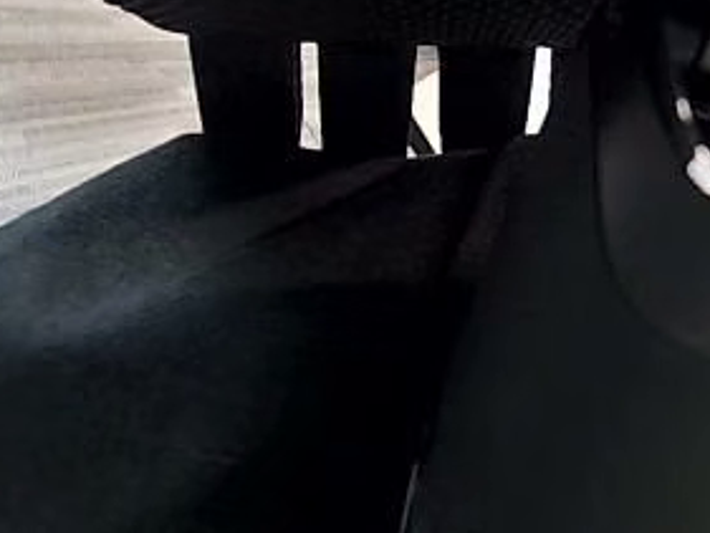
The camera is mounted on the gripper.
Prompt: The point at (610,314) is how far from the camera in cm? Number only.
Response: 7.0

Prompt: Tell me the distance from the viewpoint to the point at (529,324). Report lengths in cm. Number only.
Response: 7.8

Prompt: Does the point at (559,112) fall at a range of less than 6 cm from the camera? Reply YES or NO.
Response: NO.

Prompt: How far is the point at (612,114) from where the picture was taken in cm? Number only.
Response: 6.8

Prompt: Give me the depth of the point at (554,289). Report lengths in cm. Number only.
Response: 7.5

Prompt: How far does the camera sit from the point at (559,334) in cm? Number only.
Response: 7.5

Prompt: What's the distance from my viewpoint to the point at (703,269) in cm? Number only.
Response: 6.3

